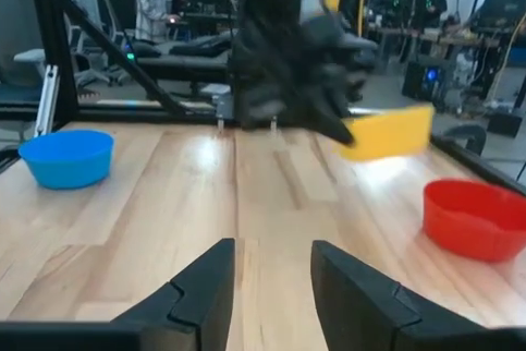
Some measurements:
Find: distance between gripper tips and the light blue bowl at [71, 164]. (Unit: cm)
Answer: 41.1 centimeters
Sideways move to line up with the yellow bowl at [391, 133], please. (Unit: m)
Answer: 0.145 meters to the right
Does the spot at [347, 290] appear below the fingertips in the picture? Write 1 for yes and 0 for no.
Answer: 1
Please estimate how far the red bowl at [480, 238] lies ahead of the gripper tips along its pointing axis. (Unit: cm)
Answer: 21.7 centimeters
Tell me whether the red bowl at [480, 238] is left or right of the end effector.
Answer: Right
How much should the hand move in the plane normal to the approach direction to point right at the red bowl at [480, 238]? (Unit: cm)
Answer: 22.4 centimeters to the right, 11.2 centimeters down
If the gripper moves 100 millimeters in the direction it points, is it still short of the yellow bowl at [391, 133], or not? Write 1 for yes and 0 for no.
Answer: 1
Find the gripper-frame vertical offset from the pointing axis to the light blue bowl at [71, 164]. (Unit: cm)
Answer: 6.8 centimeters down
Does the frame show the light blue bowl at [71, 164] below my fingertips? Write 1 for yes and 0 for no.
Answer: 0
